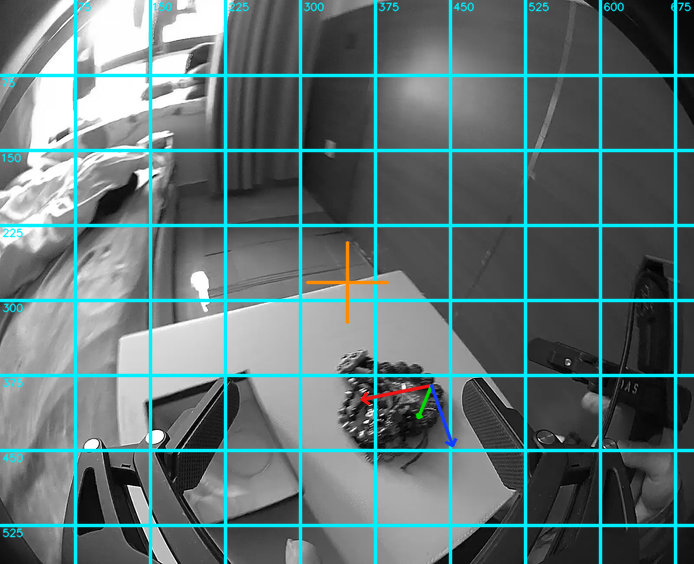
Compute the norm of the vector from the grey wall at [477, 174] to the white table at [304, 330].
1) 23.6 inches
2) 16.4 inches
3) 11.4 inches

1)

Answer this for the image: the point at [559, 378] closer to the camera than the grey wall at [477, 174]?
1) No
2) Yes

2)

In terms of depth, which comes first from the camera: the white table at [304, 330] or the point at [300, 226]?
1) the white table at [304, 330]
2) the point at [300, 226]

1)

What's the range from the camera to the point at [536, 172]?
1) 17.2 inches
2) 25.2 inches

1)

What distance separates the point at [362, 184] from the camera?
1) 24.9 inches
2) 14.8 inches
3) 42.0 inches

3)

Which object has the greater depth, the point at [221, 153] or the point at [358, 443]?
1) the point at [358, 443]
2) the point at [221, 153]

2)

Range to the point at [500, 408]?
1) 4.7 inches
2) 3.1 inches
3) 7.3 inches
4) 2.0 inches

2)

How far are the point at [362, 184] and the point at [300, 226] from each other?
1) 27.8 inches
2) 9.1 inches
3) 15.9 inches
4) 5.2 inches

3)

